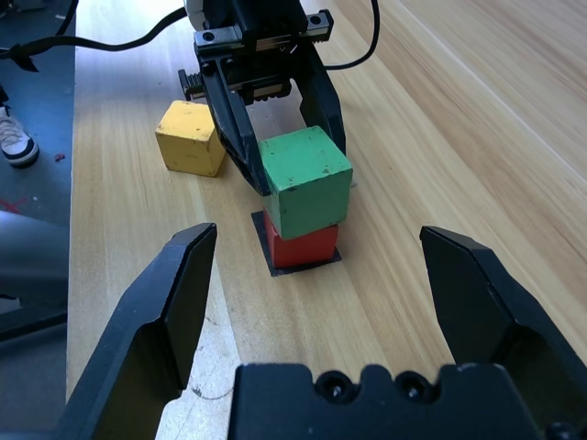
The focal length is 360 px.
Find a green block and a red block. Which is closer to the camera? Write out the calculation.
Green block: pixel (308, 171), depth ~ 18.3 cm
Red block: pixel (310, 247), depth ~ 22.3 cm
Depths: 18.3 < 22.3
Answer: green block
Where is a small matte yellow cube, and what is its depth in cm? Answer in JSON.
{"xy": [188, 141], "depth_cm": 24.6}
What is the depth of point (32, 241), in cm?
42.5
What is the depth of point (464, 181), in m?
0.284
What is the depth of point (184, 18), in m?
0.406
